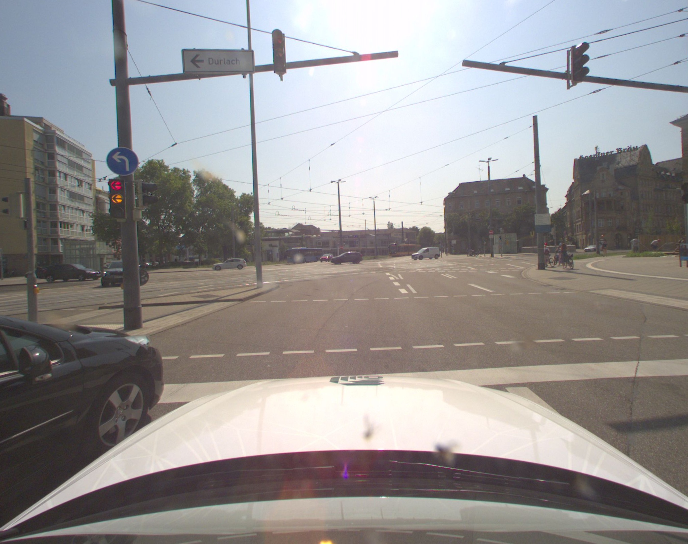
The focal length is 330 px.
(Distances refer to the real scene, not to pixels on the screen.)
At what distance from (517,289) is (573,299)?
2.77m

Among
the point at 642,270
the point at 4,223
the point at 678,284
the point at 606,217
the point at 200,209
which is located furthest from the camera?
the point at 606,217

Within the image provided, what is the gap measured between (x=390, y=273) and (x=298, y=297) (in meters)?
11.3

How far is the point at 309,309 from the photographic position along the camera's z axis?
9261mm

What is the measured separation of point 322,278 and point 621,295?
14178 mm

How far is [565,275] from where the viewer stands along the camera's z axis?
55.3 ft

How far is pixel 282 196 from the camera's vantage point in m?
23.2

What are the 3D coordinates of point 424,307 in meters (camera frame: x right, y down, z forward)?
(2.26, 0.98, 9.18)

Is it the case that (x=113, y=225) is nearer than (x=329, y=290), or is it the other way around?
(x=329, y=290)

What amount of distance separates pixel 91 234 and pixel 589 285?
67285mm

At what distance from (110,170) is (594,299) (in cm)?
1333

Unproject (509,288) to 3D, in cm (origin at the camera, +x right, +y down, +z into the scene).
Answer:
(676, 65, 1323)

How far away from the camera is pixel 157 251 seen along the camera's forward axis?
70801 mm

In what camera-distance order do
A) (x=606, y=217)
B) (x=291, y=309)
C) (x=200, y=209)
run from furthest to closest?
1. (x=606, y=217)
2. (x=200, y=209)
3. (x=291, y=309)

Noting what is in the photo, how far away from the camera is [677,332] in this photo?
19.1 feet

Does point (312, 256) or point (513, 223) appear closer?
point (312, 256)

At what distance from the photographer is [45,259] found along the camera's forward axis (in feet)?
171

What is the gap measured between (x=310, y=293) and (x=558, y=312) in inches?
326

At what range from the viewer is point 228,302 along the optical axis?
10.8 m

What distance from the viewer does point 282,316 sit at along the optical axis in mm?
8297

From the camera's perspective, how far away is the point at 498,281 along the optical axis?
626 inches

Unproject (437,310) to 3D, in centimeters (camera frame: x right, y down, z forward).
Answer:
(245, 99, 857)

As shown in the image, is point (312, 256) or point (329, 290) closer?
point (329, 290)
